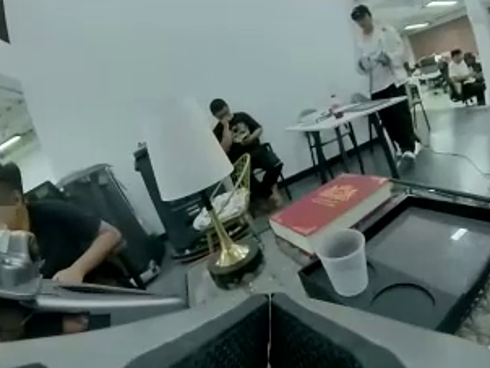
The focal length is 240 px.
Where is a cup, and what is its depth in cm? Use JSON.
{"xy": [343, 261], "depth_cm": 29.8}
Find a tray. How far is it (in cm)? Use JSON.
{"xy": [461, 237], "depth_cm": 34.1}
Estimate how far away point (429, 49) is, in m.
4.08
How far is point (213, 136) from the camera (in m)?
0.47
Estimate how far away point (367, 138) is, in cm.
307.8
